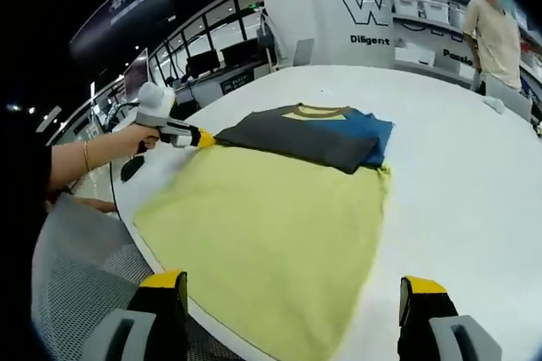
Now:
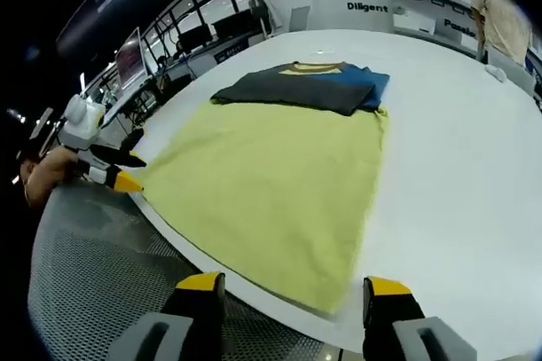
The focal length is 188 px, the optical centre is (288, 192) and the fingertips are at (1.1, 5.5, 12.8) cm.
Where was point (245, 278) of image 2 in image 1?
[238, 335]
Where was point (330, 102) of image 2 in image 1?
[333, 157]
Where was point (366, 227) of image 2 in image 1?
[361, 297]
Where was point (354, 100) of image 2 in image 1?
[357, 156]
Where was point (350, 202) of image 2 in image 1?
[347, 273]
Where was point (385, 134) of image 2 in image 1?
[387, 195]
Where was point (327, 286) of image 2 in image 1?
[316, 350]
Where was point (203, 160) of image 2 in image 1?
[201, 209]
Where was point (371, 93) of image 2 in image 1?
[375, 147]
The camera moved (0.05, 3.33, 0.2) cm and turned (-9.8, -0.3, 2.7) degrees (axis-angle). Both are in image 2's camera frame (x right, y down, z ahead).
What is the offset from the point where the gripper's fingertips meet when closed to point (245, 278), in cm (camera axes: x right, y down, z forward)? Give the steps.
Same point in image 1: (238, 335)
Lens distortion: too large to triangulate
Depth ≈ 14.0 cm
Right of the camera ≈ -3.6 cm
Down from the camera ≈ 7.1 cm
From the fingertips = (right, down, depth) − fingertips = (-3.6, 7.1, 14.0) − (1.1, 5.5, 12.8) = (-4.7, 1.6, 1.2) cm
Is that point where the fingertips would close? maybe
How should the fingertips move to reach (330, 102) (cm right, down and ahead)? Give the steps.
Same point in image 1: (333, 157)
Lens distortion: too large to triangulate
Depth ≈ 24.4 cm
Right of the camera ≈ 6.0 cm
Down from the camera ≈ -13.0 cm
From the fingertips = (right, down, depth) − fingertips = (6.0, -13.0, 24.4) − (1.1, 5.5, 12.8) = (4.9, -18.5, 11.6) cm
Is that point where the fingertips would close? no
